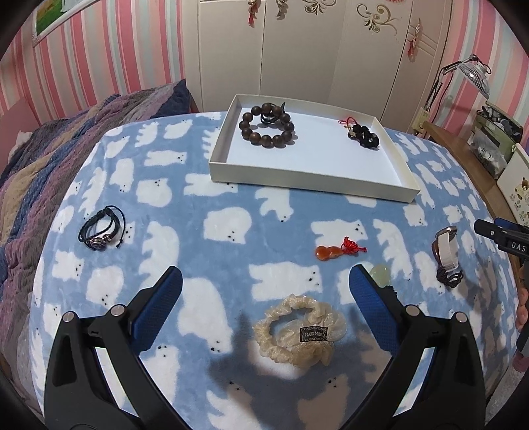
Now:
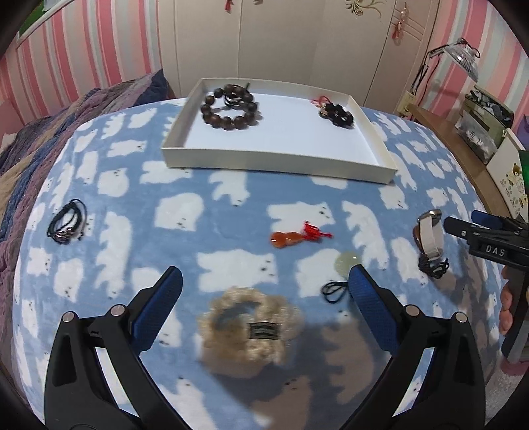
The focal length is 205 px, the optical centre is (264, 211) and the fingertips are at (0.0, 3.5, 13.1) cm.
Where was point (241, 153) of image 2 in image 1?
[285, 172]
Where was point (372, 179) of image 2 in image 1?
[397, 198]
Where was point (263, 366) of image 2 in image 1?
[310, 367]
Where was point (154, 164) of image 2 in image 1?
[197, 177]
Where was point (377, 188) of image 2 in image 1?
[401, 207]
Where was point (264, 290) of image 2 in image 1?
[314, 297]
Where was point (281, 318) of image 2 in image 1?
[328, 322]
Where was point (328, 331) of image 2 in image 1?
[363, 334]
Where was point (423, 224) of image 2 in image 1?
[440, 240]
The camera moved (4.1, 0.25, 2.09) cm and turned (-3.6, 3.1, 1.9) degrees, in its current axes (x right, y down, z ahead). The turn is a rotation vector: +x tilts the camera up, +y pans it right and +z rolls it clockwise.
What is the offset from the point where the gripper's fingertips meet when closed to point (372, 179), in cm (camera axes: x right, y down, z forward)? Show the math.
Same point in image 1: (397, 198)
Lens distortion: too large to triangulate
Depth by eye ≈ 27.4 cm
Right of the camera ≈ 16.2 cm
Down from the camera ≈ -4.8 cm
Offset = (right, down, depth) - fingertips = (16.2, -4.8, 27.4) - (0.0, 3.5, 13.1) = (16.2, -8.3, 14.3) cm
Between the fingers? no
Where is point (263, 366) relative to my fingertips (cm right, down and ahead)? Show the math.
Same point in image 1: (310, 367)
Lens distortion: too large to triangulate
Depth by eye ≈ 14.4 cm
Right of the camera ≈ -0.1 cm
Down from the camera ≈ 13.8 cm
Offset = (right, down, depth) - fingertips = (-0.1, 13.8, 14.4) - (0.0, 3.5, 13.1) = (-0.1, 10.3, 1.3) cm
Between the fingers? no
